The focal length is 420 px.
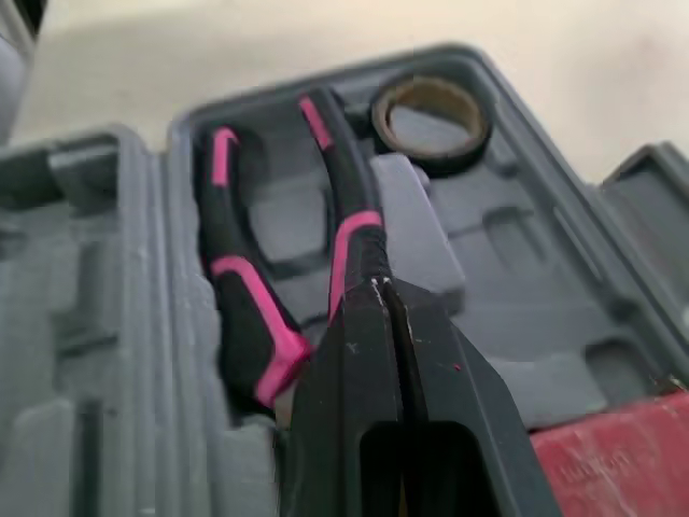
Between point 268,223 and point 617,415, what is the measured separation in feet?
0.35

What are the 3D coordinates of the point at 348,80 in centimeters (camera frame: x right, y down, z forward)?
(0.0, -6.4, 14.9)

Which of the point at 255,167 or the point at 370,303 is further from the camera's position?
the point at 255,167

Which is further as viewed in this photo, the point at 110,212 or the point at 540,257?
the point at 110,212

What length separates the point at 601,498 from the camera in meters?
0.08

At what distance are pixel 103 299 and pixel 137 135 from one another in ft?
0.19

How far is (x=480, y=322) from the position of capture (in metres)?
0.11

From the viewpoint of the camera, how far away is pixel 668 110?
0.499 ft

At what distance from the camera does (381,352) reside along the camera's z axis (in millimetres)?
66

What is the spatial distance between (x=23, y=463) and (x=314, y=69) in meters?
0.17

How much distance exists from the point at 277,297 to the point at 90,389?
0.180 ft

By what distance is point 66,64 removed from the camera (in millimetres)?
204

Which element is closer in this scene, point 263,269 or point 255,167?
point 263,269

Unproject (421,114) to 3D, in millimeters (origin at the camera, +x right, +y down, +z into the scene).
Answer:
(27, -52, 149)

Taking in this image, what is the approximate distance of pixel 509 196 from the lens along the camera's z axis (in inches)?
5.17

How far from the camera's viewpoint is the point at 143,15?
21.9 cm

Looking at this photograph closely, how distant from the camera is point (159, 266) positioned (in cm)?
11.9

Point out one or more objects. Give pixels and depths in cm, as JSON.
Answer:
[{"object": "red tape measure", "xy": [615, 451], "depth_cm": 8.6}]
